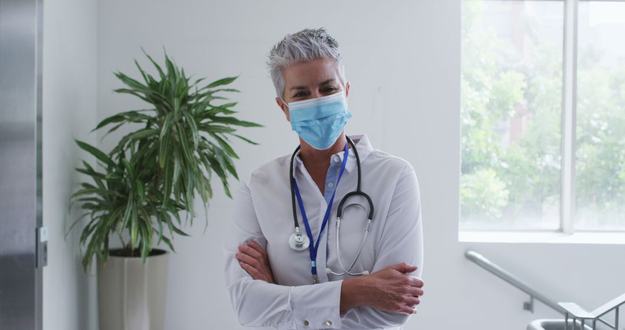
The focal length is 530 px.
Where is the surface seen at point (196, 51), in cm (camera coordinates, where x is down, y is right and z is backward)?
(-74, -76, -347)

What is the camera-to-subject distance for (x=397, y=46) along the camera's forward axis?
3561 mm

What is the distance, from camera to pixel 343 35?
11.6 feet

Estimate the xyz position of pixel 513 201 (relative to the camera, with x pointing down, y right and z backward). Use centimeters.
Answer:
(27, 146, -386)

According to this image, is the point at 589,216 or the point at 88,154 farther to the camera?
the point at 589,216

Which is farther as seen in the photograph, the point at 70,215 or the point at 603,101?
the point at 603,101

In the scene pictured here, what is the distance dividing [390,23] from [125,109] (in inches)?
71.9

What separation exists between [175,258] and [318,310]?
90.8 inches

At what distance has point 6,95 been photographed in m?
1.88

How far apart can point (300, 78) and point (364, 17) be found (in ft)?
7.39

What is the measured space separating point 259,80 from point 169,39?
639mm

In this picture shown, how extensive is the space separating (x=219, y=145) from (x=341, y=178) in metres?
2.07

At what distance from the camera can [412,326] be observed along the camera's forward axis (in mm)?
3535

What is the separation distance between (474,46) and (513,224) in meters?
1.32

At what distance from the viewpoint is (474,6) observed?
381 cm

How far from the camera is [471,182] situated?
3.84 m

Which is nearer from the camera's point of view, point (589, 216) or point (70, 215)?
point (70, 215)

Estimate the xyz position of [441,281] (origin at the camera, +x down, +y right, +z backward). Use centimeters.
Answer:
(78, 86, -357)

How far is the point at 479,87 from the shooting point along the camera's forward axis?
12.6 feet

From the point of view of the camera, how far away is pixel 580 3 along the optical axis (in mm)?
3844

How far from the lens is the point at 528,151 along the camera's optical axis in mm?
3850
